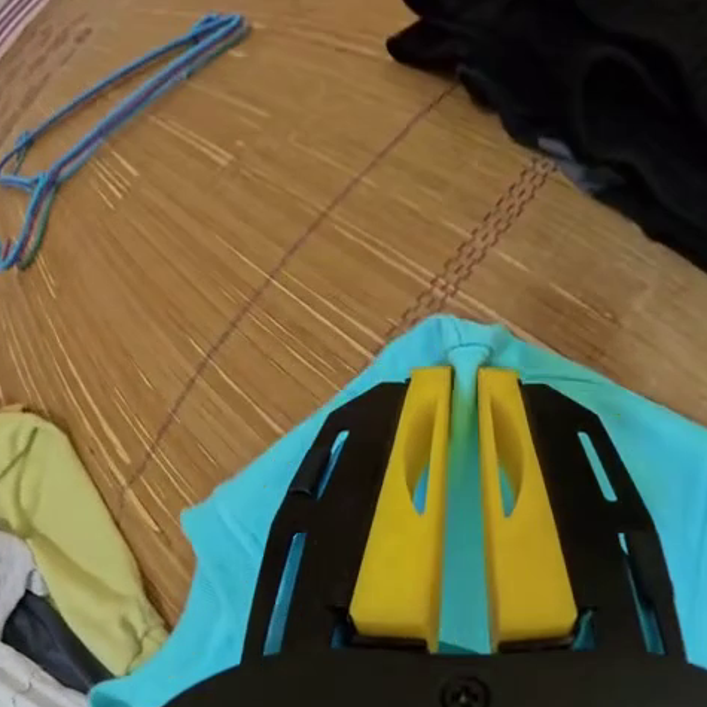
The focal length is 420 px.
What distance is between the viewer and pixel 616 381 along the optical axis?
0.200 m

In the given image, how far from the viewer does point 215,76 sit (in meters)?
0.409

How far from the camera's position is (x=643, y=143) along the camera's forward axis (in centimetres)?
17.5

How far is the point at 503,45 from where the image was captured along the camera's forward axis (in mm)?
228

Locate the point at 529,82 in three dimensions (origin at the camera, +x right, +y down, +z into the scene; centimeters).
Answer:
(10.0, -17.7, 22.1)

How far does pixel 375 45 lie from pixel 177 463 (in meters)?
0.388

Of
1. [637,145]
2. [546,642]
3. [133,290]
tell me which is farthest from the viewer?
[133,290]

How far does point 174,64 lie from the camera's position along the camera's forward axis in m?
0.419

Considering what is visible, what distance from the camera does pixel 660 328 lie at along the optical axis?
198mm

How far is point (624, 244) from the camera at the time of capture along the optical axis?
21.7 centimetres

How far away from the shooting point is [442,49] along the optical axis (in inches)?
10.84

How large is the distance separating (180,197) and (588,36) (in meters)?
0.339

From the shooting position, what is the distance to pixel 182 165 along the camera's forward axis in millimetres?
376

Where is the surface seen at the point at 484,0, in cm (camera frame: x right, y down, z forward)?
(7.5, -26.4, 23.9)

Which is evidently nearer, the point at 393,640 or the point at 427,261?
the point at 393,640

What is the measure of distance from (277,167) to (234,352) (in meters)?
0.152

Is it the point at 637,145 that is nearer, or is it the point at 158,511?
the point at 637,145

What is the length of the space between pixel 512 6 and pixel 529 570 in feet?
1.076

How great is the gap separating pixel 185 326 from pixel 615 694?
33.0cm

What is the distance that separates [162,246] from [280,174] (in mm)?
119

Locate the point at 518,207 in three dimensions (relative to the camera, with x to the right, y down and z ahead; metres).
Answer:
(0.103, -0.097, 0.249)

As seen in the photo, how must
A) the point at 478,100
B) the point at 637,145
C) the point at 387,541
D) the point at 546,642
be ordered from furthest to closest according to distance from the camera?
the point at 478,100 → the point at 637,145 → the point at 387,541 → the point at 546,642
